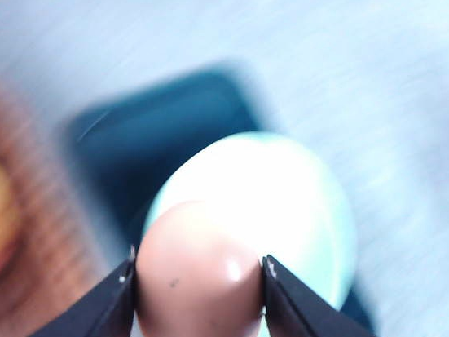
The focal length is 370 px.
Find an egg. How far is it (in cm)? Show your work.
Position in the image: (200, 301)
Edge pixels: (138, 288), (261, 288)
Size in the image = 261 − 138 = 123 px
True size ≈ 3.8 cm
Distance from the camera = focal length × true size ÷ size in the image = 370 × 3.8 ÷ 123 = 11.4 cm
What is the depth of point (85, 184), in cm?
27.1
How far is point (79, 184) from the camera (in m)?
0.270
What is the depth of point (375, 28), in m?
0.435
